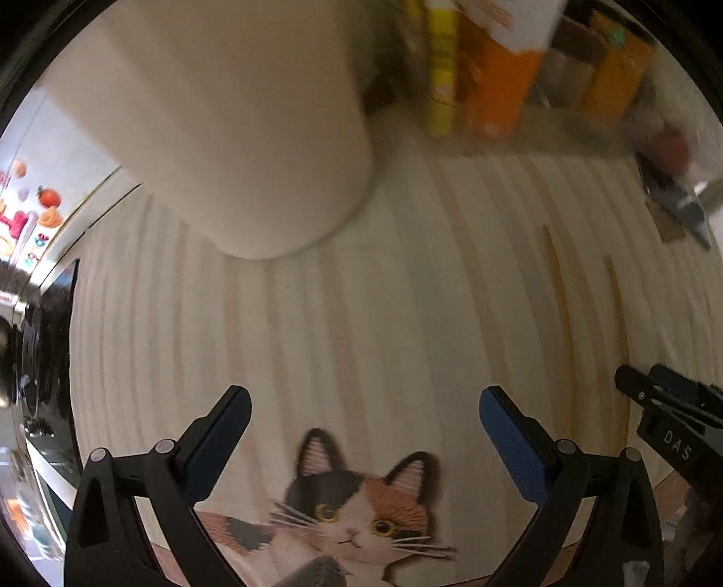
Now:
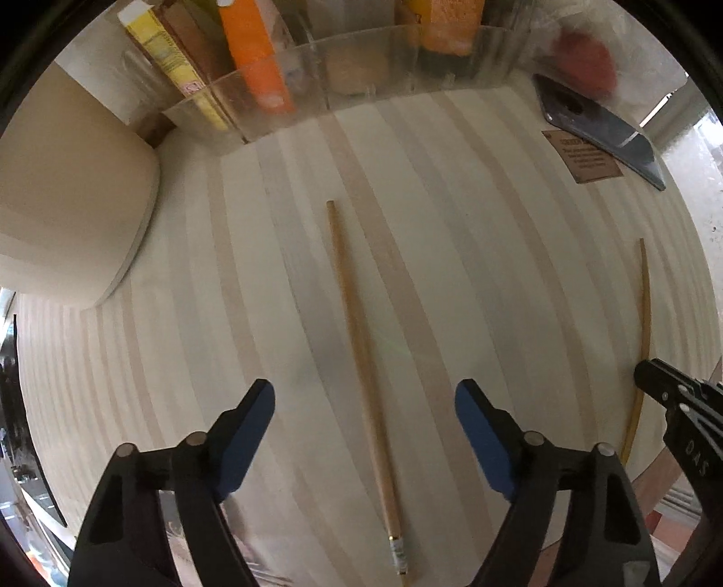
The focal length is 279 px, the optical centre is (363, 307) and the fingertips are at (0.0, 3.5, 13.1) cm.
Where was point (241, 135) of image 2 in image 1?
[465, 148]
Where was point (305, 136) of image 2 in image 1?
[514, 168]
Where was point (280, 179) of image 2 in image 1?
[502, 196]
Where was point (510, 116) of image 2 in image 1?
[627, 186]
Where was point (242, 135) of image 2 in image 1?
[466, 149]
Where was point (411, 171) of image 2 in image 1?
[584, 218]
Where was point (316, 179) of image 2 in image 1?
[530, 206]
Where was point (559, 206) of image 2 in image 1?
[654, 257]
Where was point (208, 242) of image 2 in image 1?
[447, 230]
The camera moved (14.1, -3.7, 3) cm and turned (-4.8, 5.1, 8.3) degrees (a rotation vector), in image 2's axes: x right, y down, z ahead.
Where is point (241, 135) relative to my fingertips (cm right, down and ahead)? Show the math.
Same point in image 1: (465, 148)
Lens distortion: too large to triangulate
Depth ≈ 16.3 cm
Right of the camera ≈ -9.0 cm
Down from the camera ≈ -12.7 cm
Offset = (right, down, depth) − fingertips = (-9.0, -12.7, 16.3) − (0.0, 3.5, 13.1) = (-9.0, -16.2, 3.2) cm
Is that point where the fingertips would close? no
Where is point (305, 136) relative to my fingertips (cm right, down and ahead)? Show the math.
Same point in image 1: (514, 168)
Lens distortion: too large to triangulate
Depth ≈ 17.5 cm
Right of the camera ≈ -4.3 cm
Down from the camera ≈ -12.6 cm
Offset = (right, down, depth) − fingertips = (-4.3, -12.6, 17.5) − (0.0, 3.5, 13.1) = (-4.3, -16.1, 4.4) cm
Is that point where the fingertips would close? no
